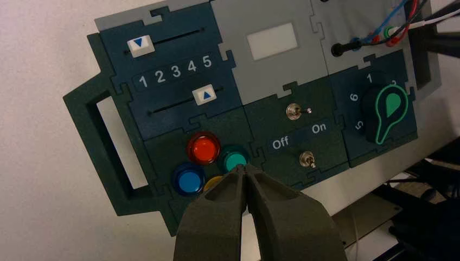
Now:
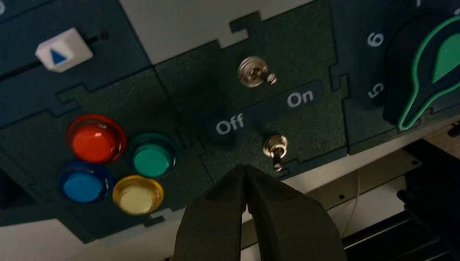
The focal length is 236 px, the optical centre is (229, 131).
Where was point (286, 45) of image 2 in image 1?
[310, 98]
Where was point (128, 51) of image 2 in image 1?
[232, 97]
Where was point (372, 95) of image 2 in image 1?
[358, 127]
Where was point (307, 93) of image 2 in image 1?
[322, 125]
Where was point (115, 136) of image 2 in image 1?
[215, 147]
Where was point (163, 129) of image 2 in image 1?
[242, 143]
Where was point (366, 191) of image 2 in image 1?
[363, 236]
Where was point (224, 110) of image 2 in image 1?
[278, 133]
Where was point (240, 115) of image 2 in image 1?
[286, 137]
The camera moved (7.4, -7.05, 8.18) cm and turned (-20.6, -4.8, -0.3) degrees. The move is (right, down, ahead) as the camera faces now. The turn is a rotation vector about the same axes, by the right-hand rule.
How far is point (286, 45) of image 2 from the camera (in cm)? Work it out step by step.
Same point in image 1: (310, 98)
Lens distortion: small
Corrected for the turn = (310, 98) rotated by (20.6, 4.8, 0.3) degrees = (346, 0)
Shift in x = 346 - 286 = 60 px
Pixels from centre = 346 - 229 = 117 px
Depth = (focal length · move right - pixels from centre · move ahead) / shift = (236 · 7.4 - 117 · 8.18) / 60 = (1746.4 - 957.06) / 60 = 789.34 / 60 = 13.2 cm
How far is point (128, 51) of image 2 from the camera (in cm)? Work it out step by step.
Same point in image 1: (232, 97)
Lens distortion: small
Corrected for the turn = (232, 97) rotated by (20.6, 4.8, 0.3) degrees = (254, 1)
Shift in x = 254 - 128 = 126 px
Pixels from centre = 254 - 229 = 25 px
Depth = (focal length · move right - pixels from centre · move ahead) / shift = (236 · 7.4 - 25 · 8.18) / 126 = (1746.4 - 204.5) / 126 = 1541.9 / 126 = 12.2 cm
